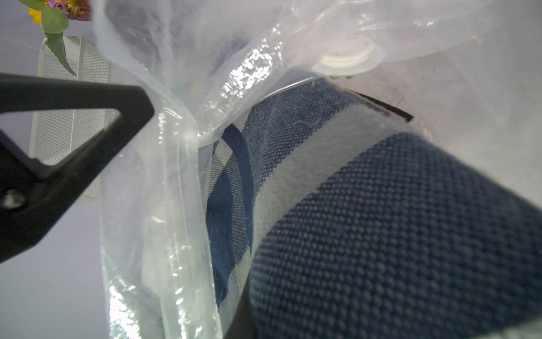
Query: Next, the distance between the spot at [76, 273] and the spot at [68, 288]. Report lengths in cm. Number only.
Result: 3.3
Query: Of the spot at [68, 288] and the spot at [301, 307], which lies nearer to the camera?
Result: spot at [301, 307]
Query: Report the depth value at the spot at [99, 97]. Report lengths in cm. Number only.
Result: 10.1
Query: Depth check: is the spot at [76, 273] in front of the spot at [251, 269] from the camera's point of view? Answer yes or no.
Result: No
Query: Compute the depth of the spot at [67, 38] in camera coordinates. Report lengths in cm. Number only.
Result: 37.6
